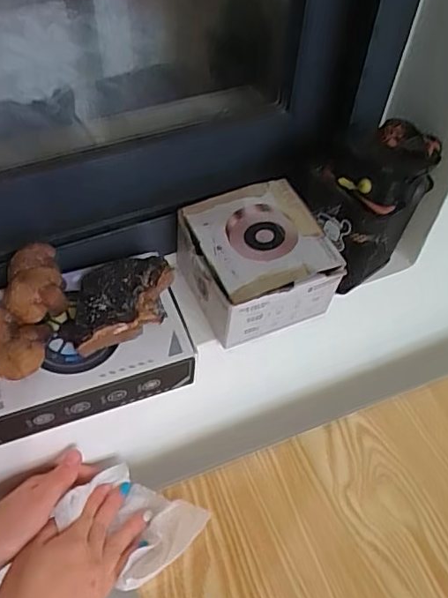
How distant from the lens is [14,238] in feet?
1.433

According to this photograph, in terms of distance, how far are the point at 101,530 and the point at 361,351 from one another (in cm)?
33.1

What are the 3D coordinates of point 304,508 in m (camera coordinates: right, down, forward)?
(0.074, 0.193, 0.495)

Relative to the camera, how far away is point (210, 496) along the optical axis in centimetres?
49.8

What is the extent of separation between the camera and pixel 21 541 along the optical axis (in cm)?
40.5

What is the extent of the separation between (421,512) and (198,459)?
0.255 meters

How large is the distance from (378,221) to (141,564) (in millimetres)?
340

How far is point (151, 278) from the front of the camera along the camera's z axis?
1.266ft

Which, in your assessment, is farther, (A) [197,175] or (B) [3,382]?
(A) [197,175]

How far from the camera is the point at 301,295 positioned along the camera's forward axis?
1.370 feet

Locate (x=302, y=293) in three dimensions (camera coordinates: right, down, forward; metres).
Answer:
(0.060, -0.004, 0.417)

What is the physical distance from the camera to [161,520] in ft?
1.549

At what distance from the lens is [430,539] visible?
0.482m

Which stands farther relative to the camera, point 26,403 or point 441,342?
point 441,342

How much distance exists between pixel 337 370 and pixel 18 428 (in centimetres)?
35.5

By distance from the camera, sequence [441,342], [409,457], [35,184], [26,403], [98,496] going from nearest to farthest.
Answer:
[26,403], [35,184], [98,496], [409,457], [441,342]

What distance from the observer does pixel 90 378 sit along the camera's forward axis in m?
0.369

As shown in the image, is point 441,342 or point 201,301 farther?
point 441,342

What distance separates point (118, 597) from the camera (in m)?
1.022

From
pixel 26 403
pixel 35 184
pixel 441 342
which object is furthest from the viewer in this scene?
pixel 441 342

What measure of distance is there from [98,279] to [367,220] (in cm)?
20.6

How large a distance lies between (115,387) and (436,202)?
0.964 ft

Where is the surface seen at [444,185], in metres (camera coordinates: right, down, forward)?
(0.173, -0.089, 0.435)
